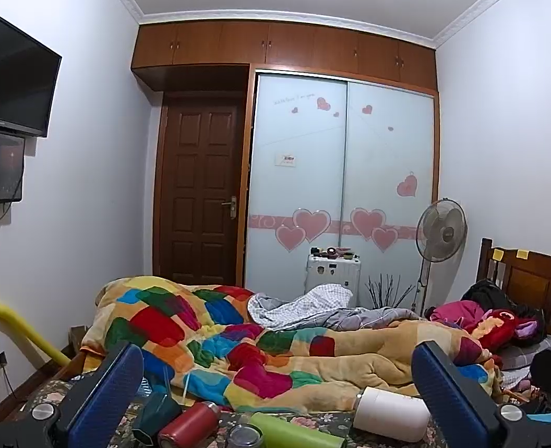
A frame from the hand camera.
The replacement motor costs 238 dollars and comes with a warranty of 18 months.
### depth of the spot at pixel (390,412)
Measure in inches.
approx. 17.8 in

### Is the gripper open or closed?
The gripper is open, with its two fingers wide apart.

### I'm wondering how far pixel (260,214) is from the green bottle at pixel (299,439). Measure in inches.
approx. 80.4 in

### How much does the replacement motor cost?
The replacement motor costs 238 dollars.

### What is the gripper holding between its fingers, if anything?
Nothing

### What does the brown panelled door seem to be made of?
It seems to be made of wood.

